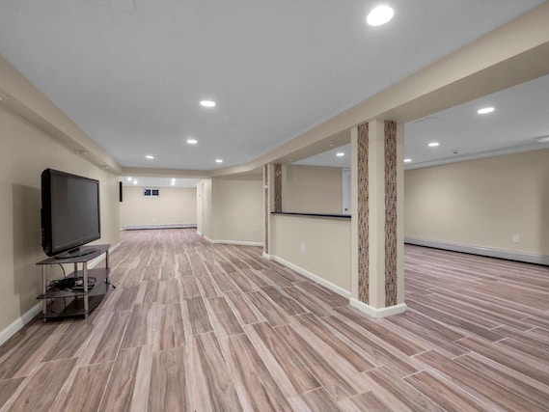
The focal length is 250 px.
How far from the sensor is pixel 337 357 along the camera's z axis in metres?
1.93

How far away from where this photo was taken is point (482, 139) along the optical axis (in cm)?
433

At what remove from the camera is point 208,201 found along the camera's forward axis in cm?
833

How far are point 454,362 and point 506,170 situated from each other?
5.41 meters

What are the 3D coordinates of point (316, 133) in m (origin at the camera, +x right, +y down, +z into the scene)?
(0.61, -1.04, 3.56)

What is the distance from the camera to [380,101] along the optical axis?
96.6 inches

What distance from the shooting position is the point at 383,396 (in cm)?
153

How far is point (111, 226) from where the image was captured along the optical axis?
6.36 meters

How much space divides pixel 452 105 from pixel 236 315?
116 inches

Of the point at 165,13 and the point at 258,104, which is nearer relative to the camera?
the point at 165,13

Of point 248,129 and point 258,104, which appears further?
point 248,129

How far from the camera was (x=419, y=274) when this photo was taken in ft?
14.1

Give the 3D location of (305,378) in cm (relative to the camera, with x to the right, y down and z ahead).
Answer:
(21, 118, 169)

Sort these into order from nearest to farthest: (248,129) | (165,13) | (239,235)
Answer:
(165,13)
(248,129)
(239,235)

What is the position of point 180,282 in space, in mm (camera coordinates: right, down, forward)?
(-1459, 1190, 3892)

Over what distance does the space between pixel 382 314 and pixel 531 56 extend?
7.78ft

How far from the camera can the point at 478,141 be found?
176 inches

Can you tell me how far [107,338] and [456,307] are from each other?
3682mm

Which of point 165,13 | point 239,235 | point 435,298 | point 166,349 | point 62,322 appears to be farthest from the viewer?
point 239,235

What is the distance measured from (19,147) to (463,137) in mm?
5982

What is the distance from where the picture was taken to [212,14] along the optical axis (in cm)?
146

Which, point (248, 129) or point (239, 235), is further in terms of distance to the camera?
point (239, 235)

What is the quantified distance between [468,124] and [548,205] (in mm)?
3033
